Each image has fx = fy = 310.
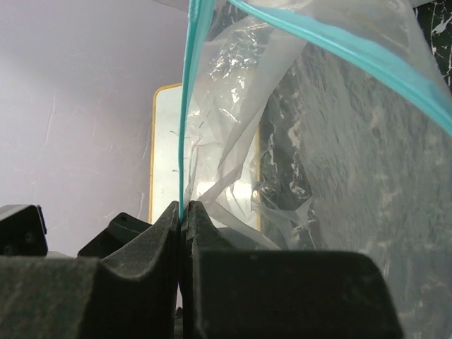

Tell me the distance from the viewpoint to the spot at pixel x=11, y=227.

180 millimeters

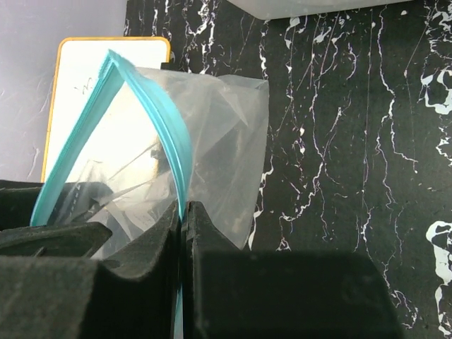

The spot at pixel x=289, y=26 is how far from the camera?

391 millimeters

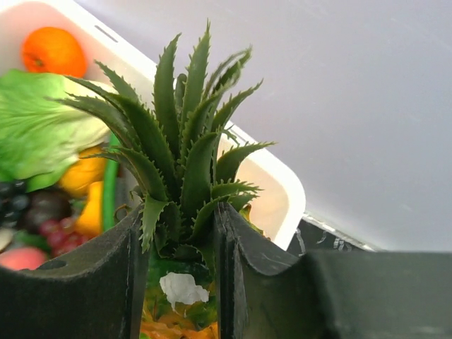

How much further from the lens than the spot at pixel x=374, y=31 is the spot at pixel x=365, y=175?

160 millimeters

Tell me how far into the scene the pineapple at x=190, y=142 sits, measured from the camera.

120 millimeters

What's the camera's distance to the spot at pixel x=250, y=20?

321 millimeters

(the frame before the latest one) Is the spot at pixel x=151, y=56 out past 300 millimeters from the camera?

yes

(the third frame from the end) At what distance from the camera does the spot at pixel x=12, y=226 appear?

182 millimeters

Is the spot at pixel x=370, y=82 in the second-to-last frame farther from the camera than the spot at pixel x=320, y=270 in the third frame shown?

yes

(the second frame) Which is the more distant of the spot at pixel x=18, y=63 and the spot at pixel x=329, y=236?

the spot at pixel x=18, y=63

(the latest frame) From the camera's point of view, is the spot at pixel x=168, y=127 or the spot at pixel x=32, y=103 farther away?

the spot at pixel x=32, y=103

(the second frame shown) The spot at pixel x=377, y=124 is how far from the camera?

313 millimeters

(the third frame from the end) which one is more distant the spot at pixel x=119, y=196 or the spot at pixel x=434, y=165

the spot at pixel x=119, y=196

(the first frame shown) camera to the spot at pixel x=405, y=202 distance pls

332 millimeters

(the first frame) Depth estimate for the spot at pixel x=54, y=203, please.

529 millimeters

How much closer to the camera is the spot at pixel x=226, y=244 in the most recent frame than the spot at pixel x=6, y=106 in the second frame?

421 millimeters

